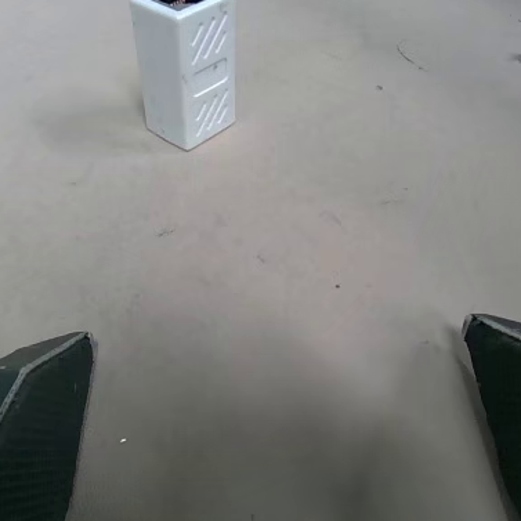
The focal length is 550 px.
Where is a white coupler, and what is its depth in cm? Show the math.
Position in the image: (185, 65)
Endpoints: (138, 67), (234, 67)
Apparent size = 234 - 138 = 96 px
Actual size ~ 2.4 cm
Depth = focal length * actual size / apparent size = 550 * 2.4 / 96 = 13.8 cm
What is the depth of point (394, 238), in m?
0.12
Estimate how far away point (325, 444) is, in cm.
9.3
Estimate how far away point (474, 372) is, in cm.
9.4
